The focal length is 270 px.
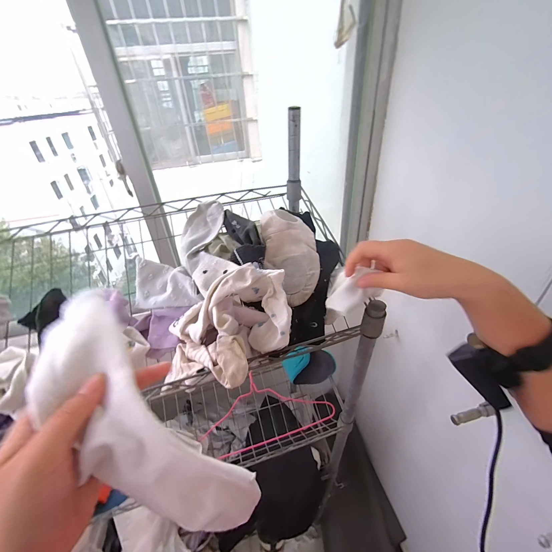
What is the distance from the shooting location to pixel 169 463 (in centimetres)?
18.9

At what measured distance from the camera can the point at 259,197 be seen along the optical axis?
1.903 feet

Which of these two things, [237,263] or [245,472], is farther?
[237,263]

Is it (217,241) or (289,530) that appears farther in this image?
(289,530)

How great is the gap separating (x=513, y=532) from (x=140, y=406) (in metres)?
0.741

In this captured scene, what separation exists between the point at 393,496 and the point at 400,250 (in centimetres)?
122.5

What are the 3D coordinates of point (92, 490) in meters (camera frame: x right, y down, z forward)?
(-0.137, 0.161, 0.199)

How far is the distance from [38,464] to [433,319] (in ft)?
2.360

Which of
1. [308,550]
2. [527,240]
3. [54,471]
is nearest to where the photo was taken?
[54,471]

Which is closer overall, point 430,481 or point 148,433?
point 148,433

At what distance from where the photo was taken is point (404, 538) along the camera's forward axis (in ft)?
3.320

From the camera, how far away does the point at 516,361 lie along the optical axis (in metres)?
0.284

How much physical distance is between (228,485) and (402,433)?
0.967 metres

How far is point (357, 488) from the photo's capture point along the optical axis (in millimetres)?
1109

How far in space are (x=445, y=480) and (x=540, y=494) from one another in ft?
1.313

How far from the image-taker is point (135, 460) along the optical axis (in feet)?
0.603

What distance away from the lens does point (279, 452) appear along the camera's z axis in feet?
1.880

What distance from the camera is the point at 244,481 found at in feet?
0.694

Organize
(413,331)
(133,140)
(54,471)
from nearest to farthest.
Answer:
(54,471)
(133,140)
(413,331)

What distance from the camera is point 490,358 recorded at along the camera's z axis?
0.295 m

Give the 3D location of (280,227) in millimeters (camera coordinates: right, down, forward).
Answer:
(8, -90, 492)

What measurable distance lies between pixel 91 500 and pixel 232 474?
0.104 metres

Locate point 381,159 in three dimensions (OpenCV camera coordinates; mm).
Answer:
(294, -325, 740)
